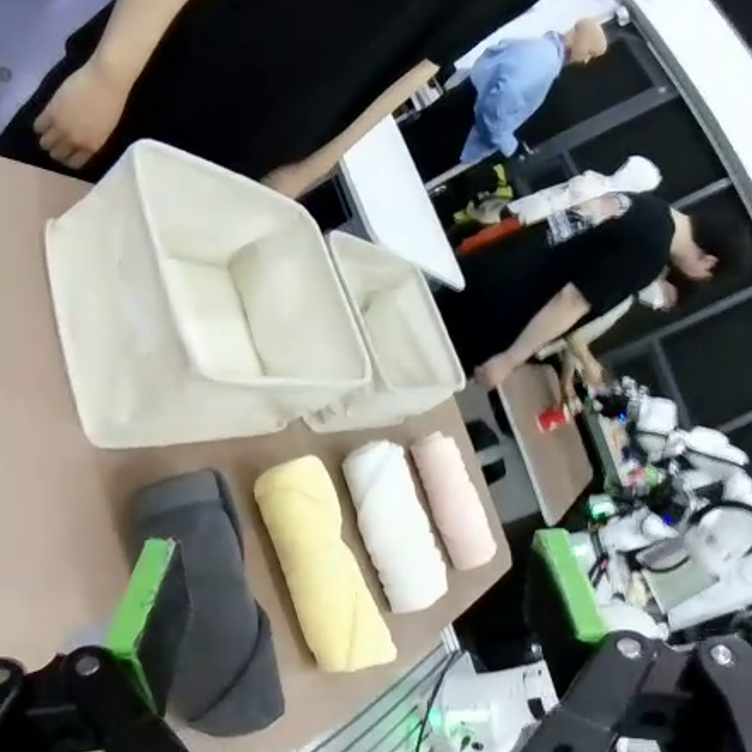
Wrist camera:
Prompt: Were the photo reflected across its horizontal midline, where would the dark grey towel seen at (x=226, y=686) end up, right or left?
Response: left

Prompt: Of the two upright gridlines in a rule-of-thirds overlay, which one, right or left, is closer to the dark grey towel seen at (x=226, y=686)?
Response: left

